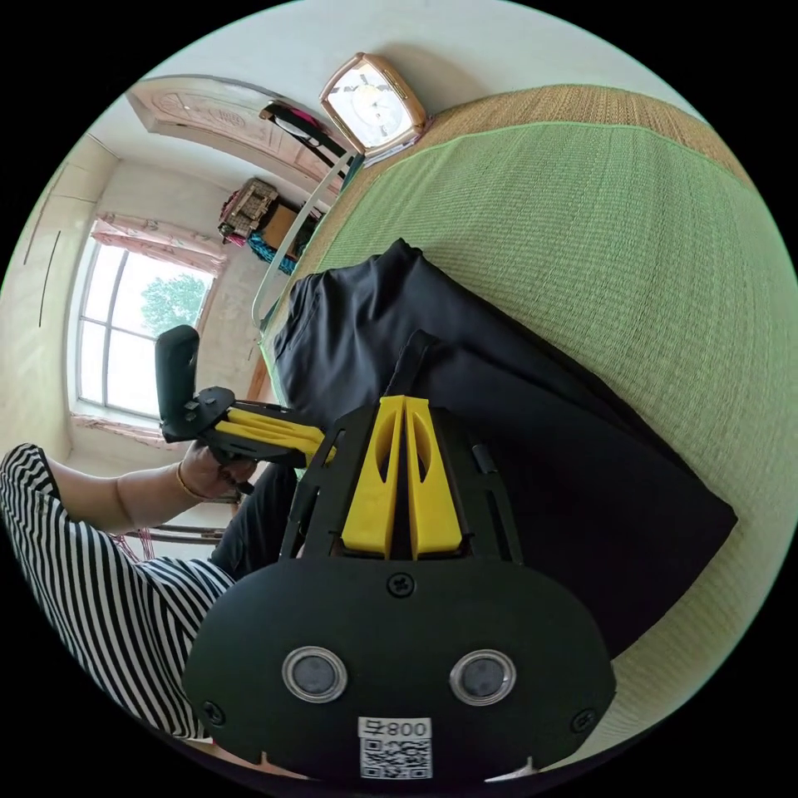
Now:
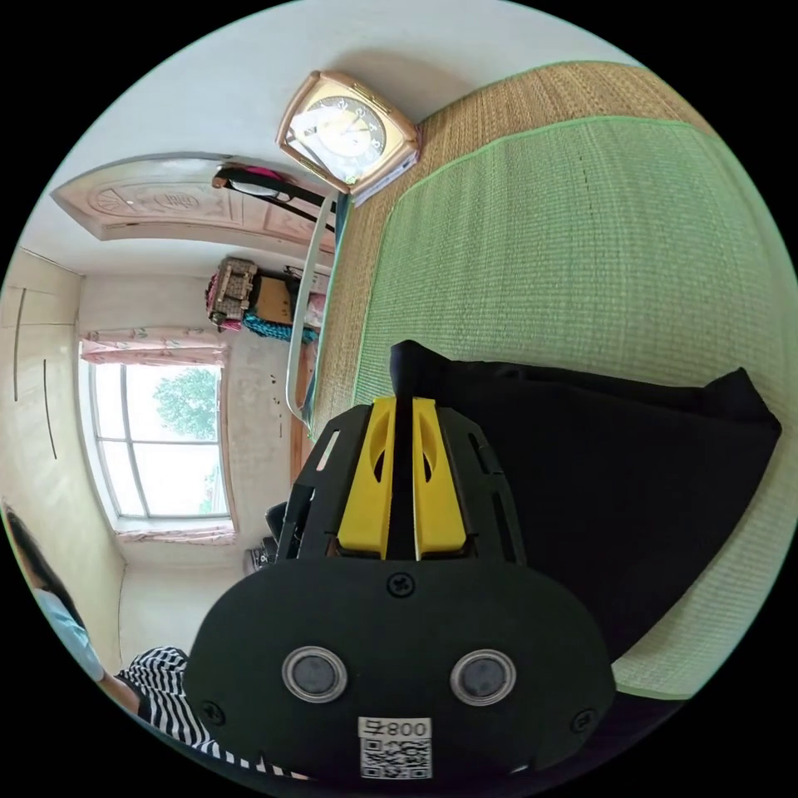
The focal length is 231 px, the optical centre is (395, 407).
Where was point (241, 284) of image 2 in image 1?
[258, 206]
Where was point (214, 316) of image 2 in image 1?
[223, 227]
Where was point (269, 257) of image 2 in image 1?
[291, 188]
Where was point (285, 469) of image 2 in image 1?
[244, 391]
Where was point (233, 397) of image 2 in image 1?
[216, 309]
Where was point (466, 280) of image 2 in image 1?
[382, 233]
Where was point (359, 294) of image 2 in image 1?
[331, 236]
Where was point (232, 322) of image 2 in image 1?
[238, 237]
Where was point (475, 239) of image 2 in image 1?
[401, 206]
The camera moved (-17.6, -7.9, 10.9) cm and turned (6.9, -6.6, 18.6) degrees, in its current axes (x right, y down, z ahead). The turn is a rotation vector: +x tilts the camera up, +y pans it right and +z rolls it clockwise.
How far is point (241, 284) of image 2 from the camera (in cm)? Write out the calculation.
In image 1: (258, 206)
Lens distortion: too large to triangulate
Estimated depth ≈ 146.3 cm
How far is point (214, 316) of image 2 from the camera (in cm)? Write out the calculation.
In image 1: (223, 227)
Lens distortion: too large to triangulate
Estimated depth ≈ 141.0 cm
